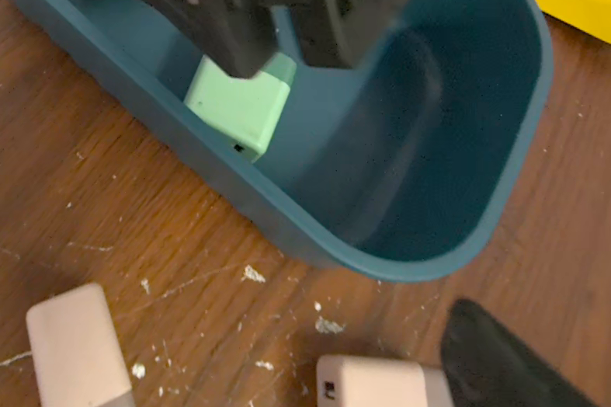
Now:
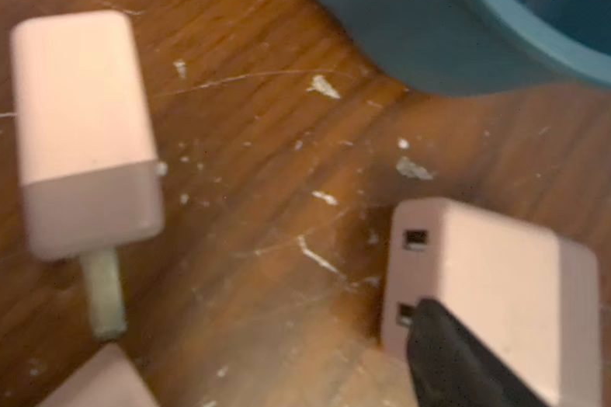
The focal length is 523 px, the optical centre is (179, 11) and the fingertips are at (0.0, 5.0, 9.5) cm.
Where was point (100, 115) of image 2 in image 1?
[91, 368]
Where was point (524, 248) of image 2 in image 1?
[400, 385]
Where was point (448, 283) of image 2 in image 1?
out of view
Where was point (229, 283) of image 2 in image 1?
out of view
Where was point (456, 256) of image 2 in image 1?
[352, 402]
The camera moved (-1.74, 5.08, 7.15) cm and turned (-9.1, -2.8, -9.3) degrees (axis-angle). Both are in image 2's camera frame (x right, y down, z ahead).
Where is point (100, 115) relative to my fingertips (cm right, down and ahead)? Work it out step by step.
Match in image 1: (91, 368)
Lens distortion: small, but non-square pixels can throw off triangulation
Depth by eye ~ 10.4 cm
Right of the camera ~ -1.6 cm
Down from the camera ~ 1.9 cm
From the fingertips = (right, down, depth) - fingertips = (-1.6, 1.9, 10.4) - (0.0, 5.0, 9.5) = (-1.6, -3.1, 0.9) cm
Would closing now pinch that exact spot? no
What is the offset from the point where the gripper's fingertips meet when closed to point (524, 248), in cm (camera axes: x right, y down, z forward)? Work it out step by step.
Match in image 1: (400, 385)
Lens distortion: small
Corrected for the turn = (400, 385) rotated by (9.1, 2.8, 9.3) degrees = (355, 306)
Shift in x = 355 - 524 = -169 px
Pixels from centre = 355 - 179 = 176 px
Depth = (focal length * move right - pixels from centre * move ahead) / shift = (523 * (-1.74) - 176 * 7.15) / (-169) = (-910.02 - 1258.4) / (-169) = -2168.42 / (-169) = 12.8 cm
Right of the camera ~ 8.5 cm
Down from the camera ~ 5.4 cm
From the fingertips = (right, down, depth) - fingertips = (8.5, 5.4, 12.8) - (0.0, 5.0, 9.5) = (8.5, 0.4, 3.3) cm
Would closing now pinch that exact spot? no
